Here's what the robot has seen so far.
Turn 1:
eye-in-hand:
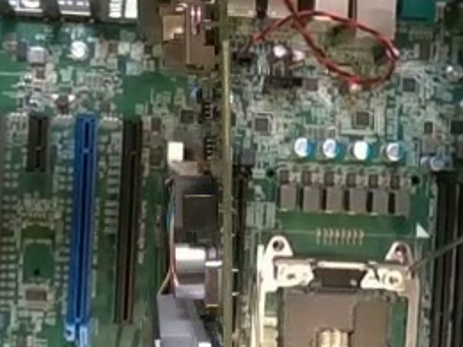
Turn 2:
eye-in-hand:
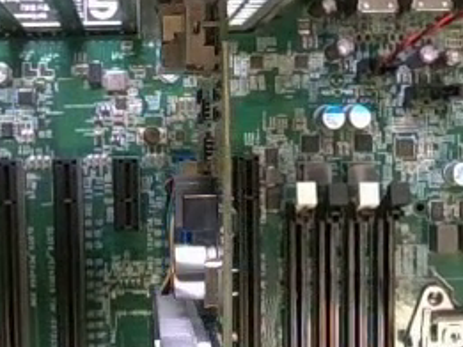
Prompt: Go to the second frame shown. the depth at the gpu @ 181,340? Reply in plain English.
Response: The gpu @ 181,340 has a depth from the camera of 0.142 meters.

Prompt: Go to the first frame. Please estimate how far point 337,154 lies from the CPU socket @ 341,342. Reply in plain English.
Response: The CPU socket @ 341,342 lies at a distance from point 337,154 of about 0.085 meters.

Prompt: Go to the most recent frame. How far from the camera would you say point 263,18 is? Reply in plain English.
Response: Point 263,18 sits 0.225 meters from the camera.

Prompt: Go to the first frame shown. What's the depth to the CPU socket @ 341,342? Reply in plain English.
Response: In camera coordinates, the CPU socket @ 341,342 has a depth of 0.323 meters.

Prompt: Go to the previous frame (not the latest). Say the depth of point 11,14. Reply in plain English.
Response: The camera sees point 11,14 at a depth of 0.296 meters.

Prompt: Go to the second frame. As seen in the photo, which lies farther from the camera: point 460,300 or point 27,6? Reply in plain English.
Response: Out of point 460,300 and point 27,6, the one further from the camera is point 460,300.

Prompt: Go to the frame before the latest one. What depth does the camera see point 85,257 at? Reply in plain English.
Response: Point 85,257 is at a depth of 0.295 meters.

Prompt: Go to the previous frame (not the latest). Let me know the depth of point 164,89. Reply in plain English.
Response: The scene depth at point 164,89 is 0.310 meters.

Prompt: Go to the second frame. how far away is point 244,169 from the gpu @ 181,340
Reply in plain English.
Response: The gpu @ 181,340 and point 244,169 sit about 0.105 meters from each other.

